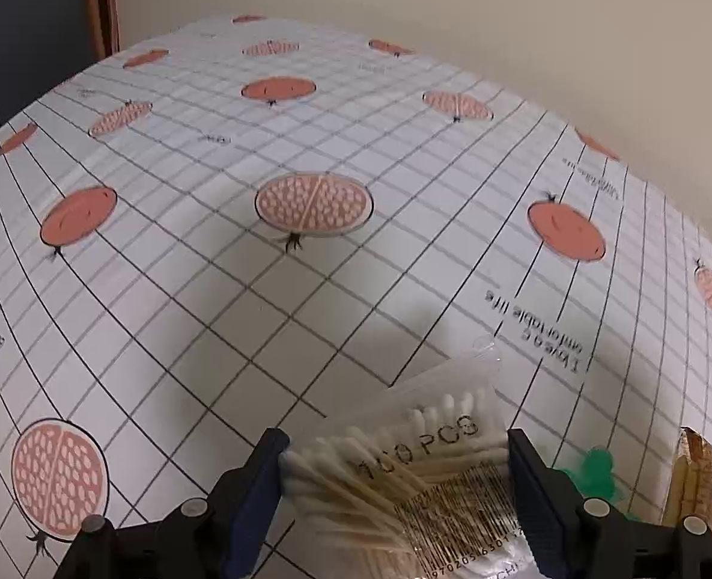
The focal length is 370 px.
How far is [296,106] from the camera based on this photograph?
300 millimetres

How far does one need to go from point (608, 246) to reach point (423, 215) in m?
0.155

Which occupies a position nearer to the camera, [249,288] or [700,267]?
[249,288]

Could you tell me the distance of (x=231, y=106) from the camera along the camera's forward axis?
0.298 metres

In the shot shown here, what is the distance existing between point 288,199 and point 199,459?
0.157 m

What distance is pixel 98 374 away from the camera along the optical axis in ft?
0.490

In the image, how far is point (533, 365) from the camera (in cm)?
17.3

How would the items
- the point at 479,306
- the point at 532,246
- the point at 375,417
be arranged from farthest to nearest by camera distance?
the point at 532,246 > the point at 479,306 > the point at 375,417

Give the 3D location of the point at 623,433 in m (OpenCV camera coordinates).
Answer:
(0.148, 0.076, 0.153)

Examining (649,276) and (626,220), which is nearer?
(649,276)

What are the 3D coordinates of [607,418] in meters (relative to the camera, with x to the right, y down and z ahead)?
(0.137, 0.067, 0.158)

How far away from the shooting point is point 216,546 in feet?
0.196

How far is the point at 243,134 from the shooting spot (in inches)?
10.53

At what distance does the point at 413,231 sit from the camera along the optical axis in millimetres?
218

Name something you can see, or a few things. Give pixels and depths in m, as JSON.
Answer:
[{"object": "tablecloth", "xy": [285, 299], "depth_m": 0.183}]

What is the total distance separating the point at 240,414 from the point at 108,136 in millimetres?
304

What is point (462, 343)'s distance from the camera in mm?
177

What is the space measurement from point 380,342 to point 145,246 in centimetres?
15.0
